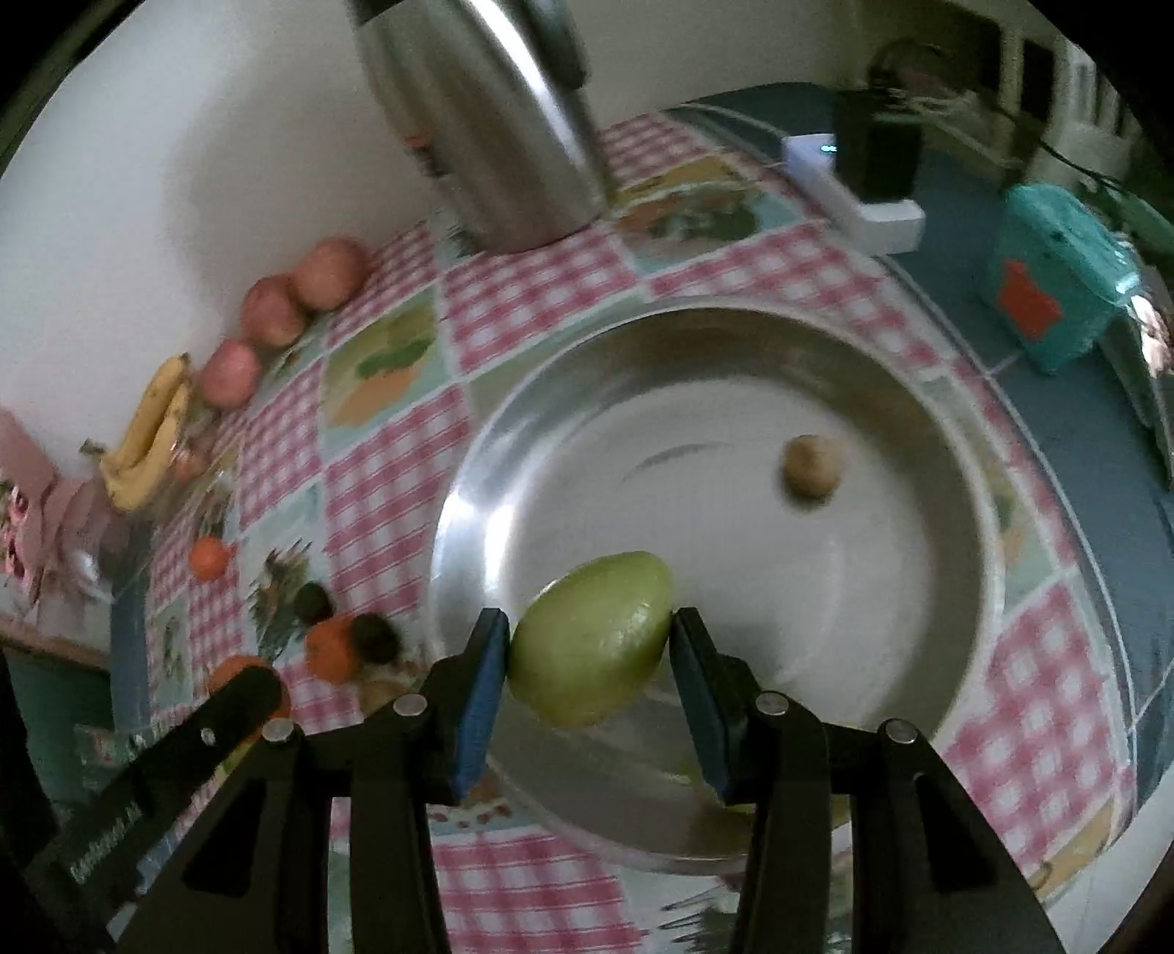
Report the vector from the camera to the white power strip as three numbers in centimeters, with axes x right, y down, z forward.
[16.6, -15.7, 17.8]

